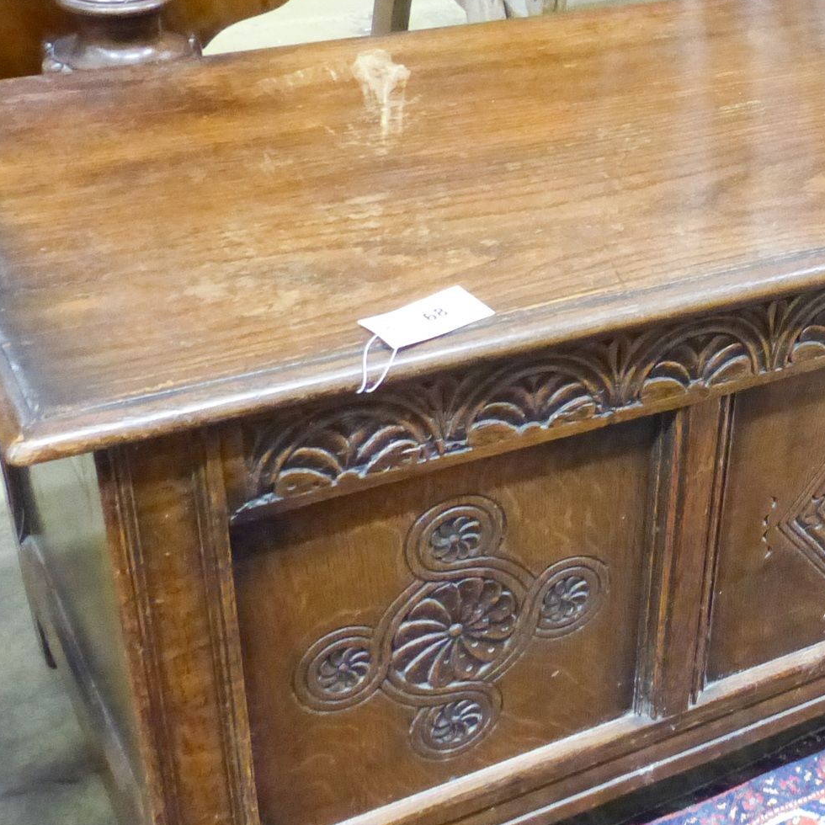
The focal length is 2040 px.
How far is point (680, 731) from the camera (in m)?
1.69
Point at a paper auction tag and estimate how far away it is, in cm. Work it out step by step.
Location: (417, 326)
Edges: (359, 360), (473, 296)
Span in pixels = √((473 − 359)² + (360 − 296)²) = 131 px
Physical span ≈ 8.6 cm
Distance from the camera = focal length × physical span ÷ span in pixels = 2040 × 8.6 ÷ 131 = 133.9 cm
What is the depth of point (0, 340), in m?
1.30
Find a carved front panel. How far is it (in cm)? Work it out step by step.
Location: (439, 624)
Edges: (256, 737), (646, 497)
Span in pixels = √((646 − 256)² + (737 − 497)²) = 458 px
Physical span ≈ 33.7 cm
Distance from the camera = focal length × physical span ÷ span in pixels = 2040 × 33.7 ÷ 458 = 150.1 cm
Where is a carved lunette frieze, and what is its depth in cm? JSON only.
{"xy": [756, 339], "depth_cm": 148.8}
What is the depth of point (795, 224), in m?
1.49
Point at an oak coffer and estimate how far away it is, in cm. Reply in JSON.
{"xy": [636, 403], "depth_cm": 145.7}
